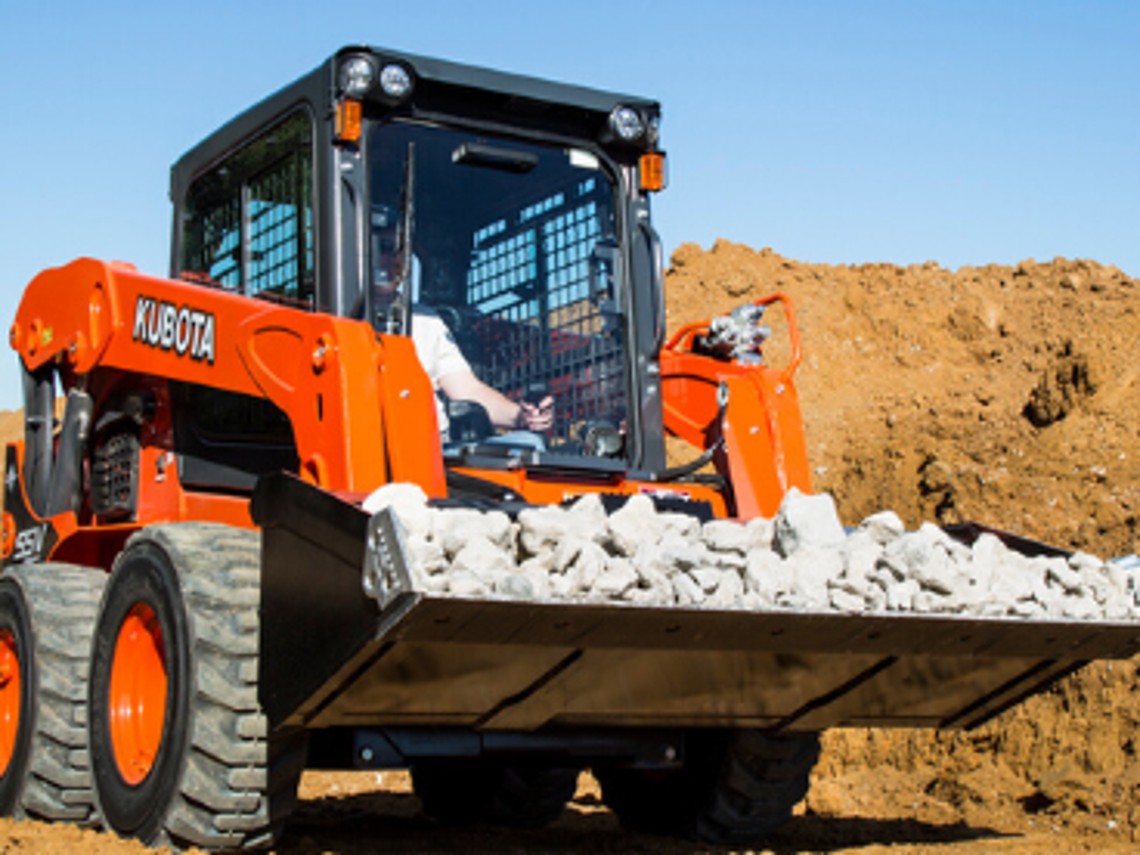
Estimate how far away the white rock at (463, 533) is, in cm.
421.9
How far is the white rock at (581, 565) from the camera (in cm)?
422.7
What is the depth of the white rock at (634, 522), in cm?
458.2
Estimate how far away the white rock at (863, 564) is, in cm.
469.1
